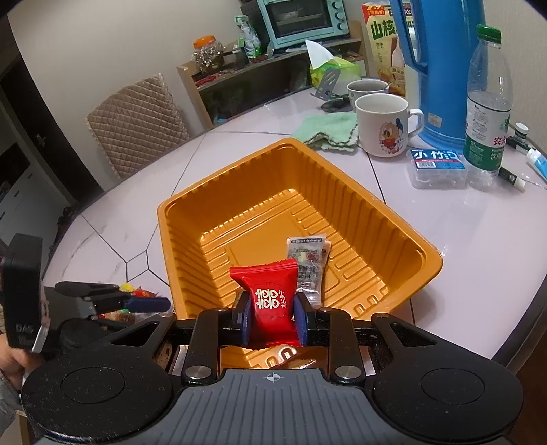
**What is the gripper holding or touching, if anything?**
It is holding a small red packet between its black jaws.

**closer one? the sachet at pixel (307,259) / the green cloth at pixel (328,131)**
The sachet

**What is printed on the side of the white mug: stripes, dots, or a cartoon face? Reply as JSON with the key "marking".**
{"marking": "cartoon face"}

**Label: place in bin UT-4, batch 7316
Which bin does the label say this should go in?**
Bin UT-4

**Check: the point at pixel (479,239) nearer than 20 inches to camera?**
Yes

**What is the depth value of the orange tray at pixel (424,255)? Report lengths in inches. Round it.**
7 inches

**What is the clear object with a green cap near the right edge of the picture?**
It is a clear plastic bottle.

